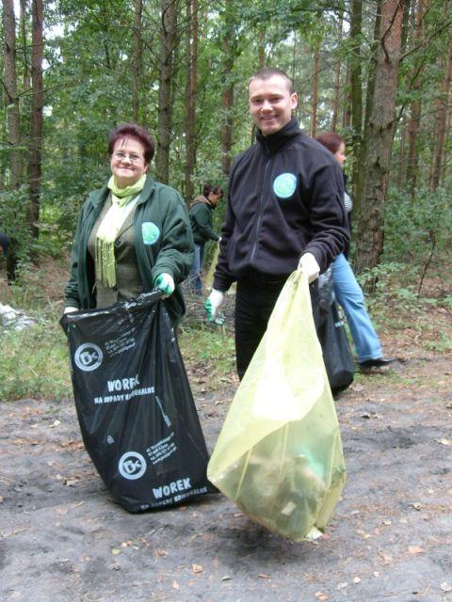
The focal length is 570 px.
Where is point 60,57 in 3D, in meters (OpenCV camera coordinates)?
(-3.41, -5.02, 11.70)

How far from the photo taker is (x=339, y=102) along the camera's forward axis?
20.2 m

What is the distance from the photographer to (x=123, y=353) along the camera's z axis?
257 cm

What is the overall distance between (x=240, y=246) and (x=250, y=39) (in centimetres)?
755

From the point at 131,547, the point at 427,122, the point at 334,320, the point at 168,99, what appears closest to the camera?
the point at 131,547

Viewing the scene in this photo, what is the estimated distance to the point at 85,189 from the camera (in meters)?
11.7

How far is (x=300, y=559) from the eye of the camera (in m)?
2.19

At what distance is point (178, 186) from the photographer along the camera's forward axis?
1441cm

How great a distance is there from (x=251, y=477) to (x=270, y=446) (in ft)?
0.46

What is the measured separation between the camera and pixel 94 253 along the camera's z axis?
278 centimetres

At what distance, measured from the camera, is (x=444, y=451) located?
3109 millimetres

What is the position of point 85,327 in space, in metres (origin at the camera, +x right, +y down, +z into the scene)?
(-0.63, 0.12, 2.54)

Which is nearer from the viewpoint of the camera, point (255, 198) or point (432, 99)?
point (255, 198)

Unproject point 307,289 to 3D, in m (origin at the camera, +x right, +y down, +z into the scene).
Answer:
(0.32, -0.05, 2.24)

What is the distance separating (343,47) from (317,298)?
6532 mm

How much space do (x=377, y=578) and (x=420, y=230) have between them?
21.6 ft

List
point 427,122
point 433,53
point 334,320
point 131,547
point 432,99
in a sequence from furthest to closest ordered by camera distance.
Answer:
point 427,122 > point 432,99 > point 433,53 > point 334,320 > point 131,547

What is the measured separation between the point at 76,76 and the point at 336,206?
10304mm

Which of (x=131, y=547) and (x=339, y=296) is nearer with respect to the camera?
(x=131, y=547)

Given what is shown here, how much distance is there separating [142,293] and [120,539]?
3.51ft

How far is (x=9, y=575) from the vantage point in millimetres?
2121

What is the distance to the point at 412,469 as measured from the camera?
2898 mm

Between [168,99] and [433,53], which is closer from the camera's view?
[168,99]
